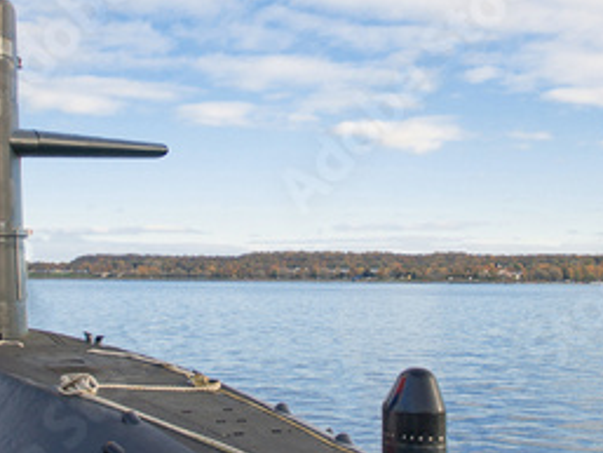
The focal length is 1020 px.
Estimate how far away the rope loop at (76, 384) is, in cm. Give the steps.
Edge pixels: (58, 384), (99, 384)
Physical span ~ 34.8 cm
Span in the image = 99 - 58 = 41 px
Depth = focal length * physical span / span in the image = 1020 * 34.8 / 41 = 865.8 cm
